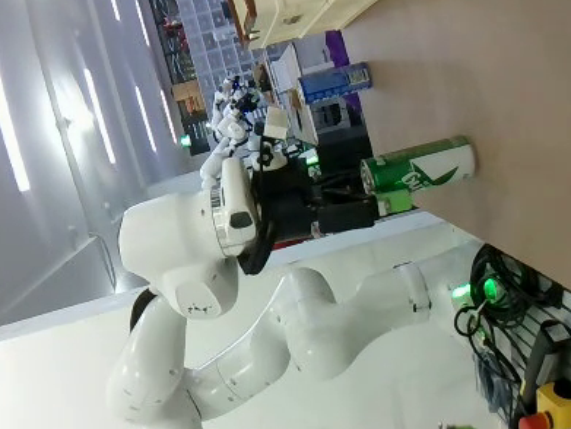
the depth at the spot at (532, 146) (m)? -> It's 0.461 meters away.
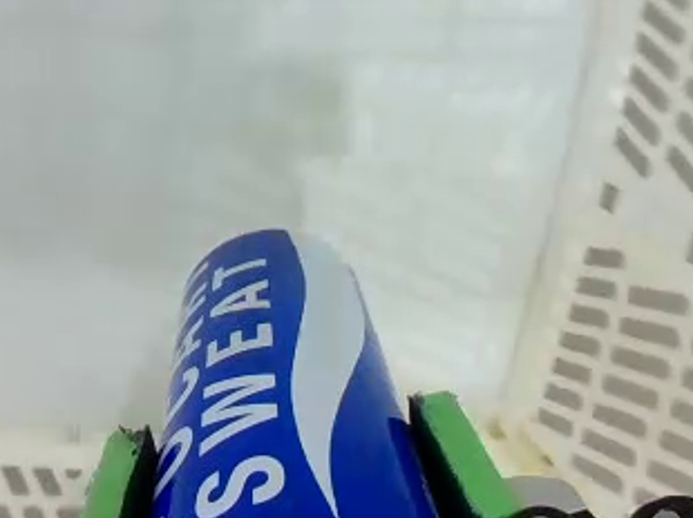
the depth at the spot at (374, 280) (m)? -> It's 0.300 meters away.
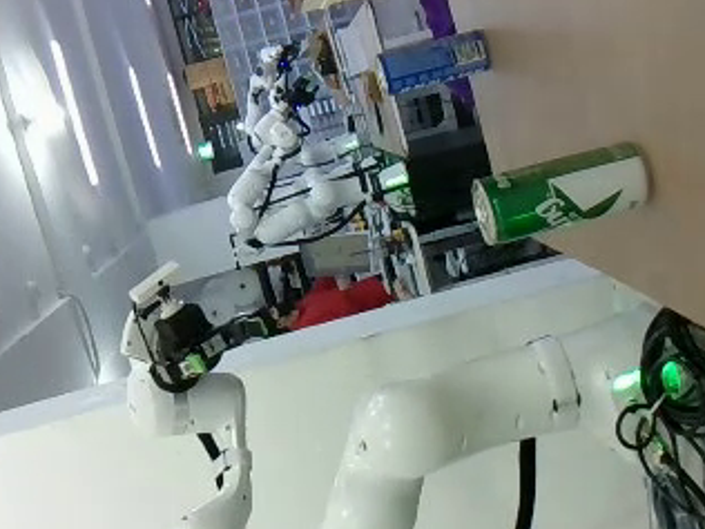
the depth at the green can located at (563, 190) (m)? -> It's 0.589 meters away.
